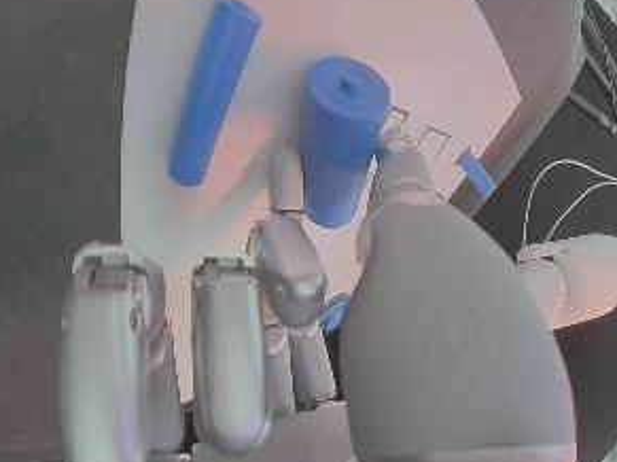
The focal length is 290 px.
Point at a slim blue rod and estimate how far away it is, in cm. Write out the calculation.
Position in the image: (213, 87)
Endpoints: (180, 184), (241, 1)
Span in pixels = √((241 − 180)² + (184 − 1)²) = 193 px
True span ≈ 5.6 cm
Depth = focal length × true span ÷ span in pixels = 290 × 5.6 ÷ 193 = 8.4 cm
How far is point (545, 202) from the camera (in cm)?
62.5
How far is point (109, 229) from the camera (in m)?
0.10
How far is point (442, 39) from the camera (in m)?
0.14
